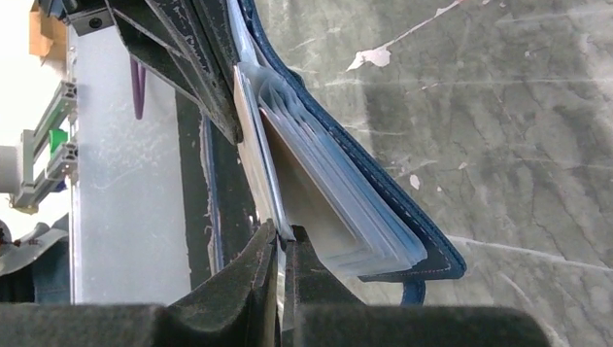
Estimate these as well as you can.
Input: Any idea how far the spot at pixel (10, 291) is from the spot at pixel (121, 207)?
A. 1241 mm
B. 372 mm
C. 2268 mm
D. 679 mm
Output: D
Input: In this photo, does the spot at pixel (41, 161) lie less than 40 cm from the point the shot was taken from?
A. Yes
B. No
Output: B
